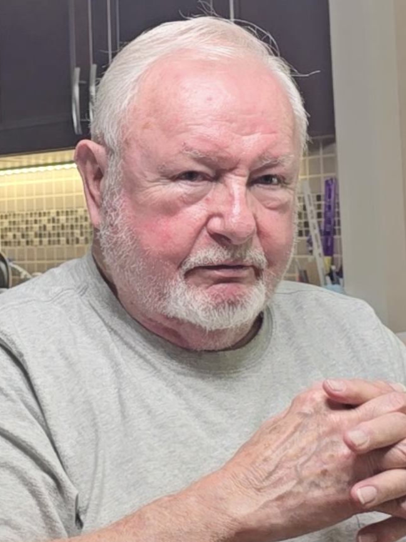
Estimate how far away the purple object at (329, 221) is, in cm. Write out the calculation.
Endpoints: (331, 177), (327, 256)
Real size: about 21.2 cm
Apparent size = sqrt((331 - 327)^2 + (256 - 177)^2) = 79 px
Focal length: about 800 px
Distance from the camera = focal length * real size / apparent size = 800 * 21.2 / 79 = 214.7 cm
